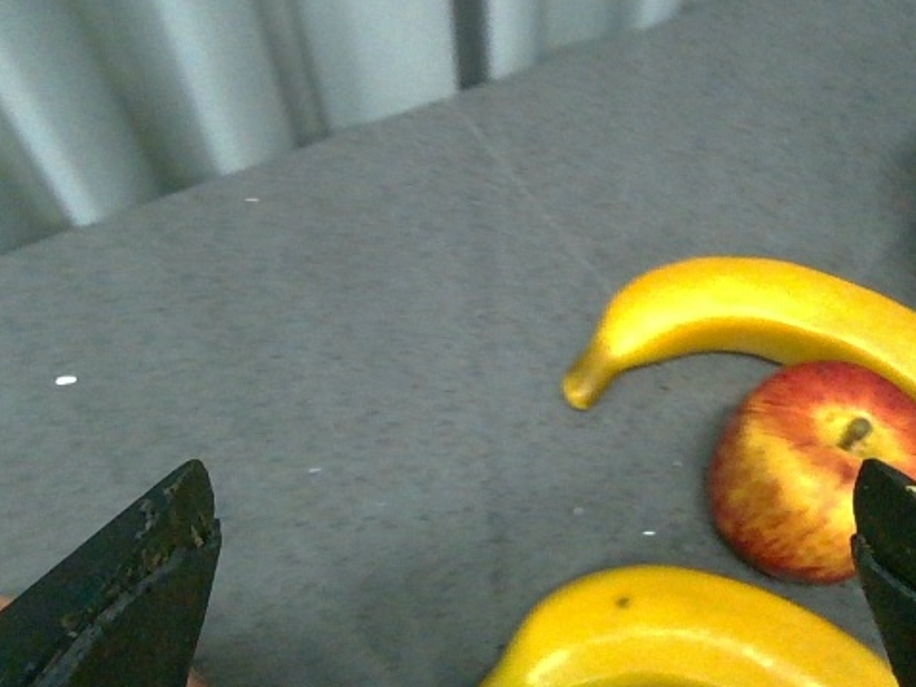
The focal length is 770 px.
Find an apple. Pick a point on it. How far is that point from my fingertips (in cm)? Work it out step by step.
Where the fingertips would meet: pixel (517, 473), depth ≈ 10.2 cm
Apple: pixel (815, 462), depth ≈ 23.7 cm
Ahead = object depth − fingertip depth = 23.7 − 10.2 = 13.5 cm
Right of the fingertips ≈ 10.5 cm
Down from the fingertips ≈ 2.5 cm
Total distance = √(ahead² + right² + down²) = √(13.5² + 10.5² + 2.5²) = 17.3 cm
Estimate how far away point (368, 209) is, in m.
0.416
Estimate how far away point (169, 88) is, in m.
0.419
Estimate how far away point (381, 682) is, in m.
0.259
